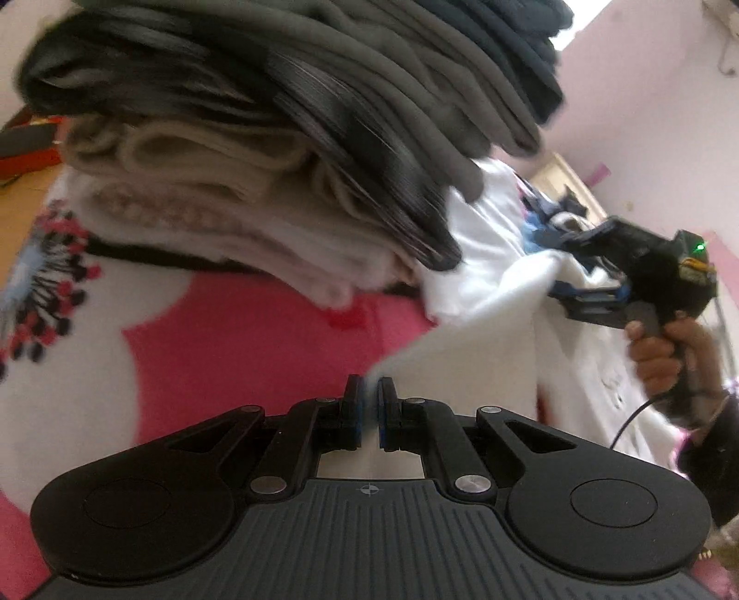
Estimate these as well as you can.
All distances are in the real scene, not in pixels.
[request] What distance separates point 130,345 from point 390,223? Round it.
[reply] 0.15 m
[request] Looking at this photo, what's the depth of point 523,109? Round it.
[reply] 0.15 m
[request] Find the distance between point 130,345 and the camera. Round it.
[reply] 0.15 m
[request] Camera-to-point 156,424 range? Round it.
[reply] 0.14 m
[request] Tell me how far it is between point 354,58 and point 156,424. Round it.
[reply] 0.18 m
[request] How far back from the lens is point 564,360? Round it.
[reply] 0.33 m
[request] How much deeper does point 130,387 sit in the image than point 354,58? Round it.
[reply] 0.03 m
